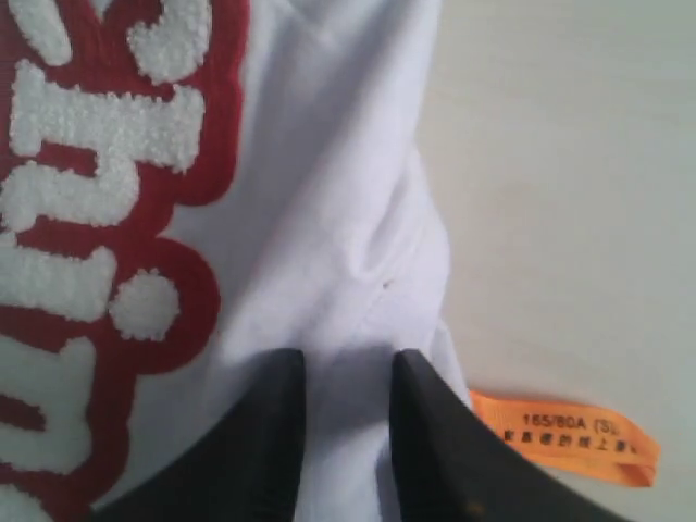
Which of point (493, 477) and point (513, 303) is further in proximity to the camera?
point (513, 303)

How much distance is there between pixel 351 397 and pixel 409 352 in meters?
0.021

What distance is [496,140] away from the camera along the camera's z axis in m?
0.148

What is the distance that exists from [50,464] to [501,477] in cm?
13.7

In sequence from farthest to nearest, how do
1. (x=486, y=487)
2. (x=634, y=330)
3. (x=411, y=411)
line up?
(x=634, y=330), (x=411, y=411), (x=486, y=487)

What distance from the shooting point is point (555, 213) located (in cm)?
14.7

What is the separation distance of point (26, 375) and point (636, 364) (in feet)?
0.549

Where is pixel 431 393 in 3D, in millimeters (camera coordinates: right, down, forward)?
(15, 27, 95)

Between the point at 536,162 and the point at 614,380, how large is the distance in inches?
2.46

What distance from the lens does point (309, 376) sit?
121mm

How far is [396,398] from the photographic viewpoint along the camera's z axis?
107 millimetres

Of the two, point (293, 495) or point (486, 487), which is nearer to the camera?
point (486, 487)

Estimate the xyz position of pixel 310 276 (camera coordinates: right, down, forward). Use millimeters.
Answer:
(-8, 8, 120)

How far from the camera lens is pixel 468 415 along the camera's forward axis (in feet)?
0.291

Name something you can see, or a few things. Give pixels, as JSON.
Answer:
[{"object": "cloth", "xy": [327, 163]}, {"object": "orange neck tag", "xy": [566, 436]}, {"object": "lettering", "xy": [99, 163]}]

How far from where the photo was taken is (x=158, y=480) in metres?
0.069

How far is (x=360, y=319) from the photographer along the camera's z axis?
123mm

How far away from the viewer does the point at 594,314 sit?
0.146 m
